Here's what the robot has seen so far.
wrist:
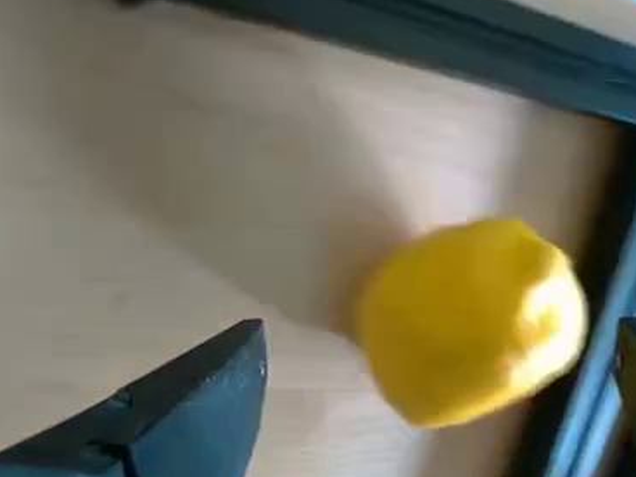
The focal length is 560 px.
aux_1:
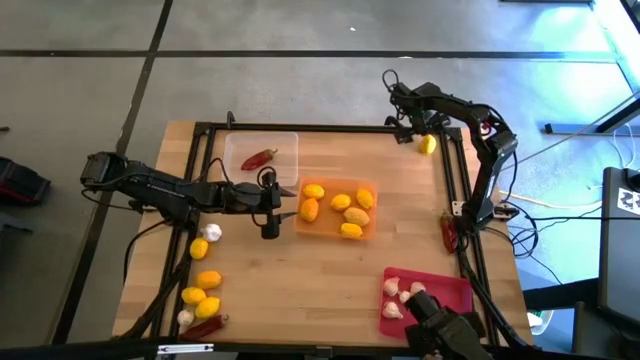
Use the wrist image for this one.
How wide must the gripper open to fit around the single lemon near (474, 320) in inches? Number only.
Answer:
2.2
